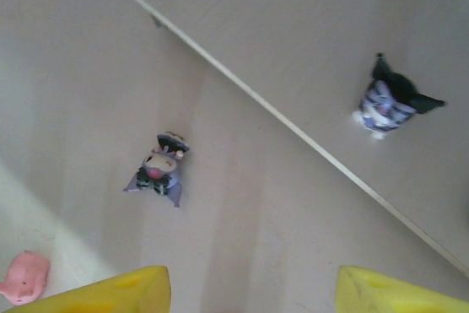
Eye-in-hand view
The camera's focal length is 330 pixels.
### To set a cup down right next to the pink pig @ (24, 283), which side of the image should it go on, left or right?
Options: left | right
left

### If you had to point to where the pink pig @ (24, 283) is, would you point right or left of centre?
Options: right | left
left

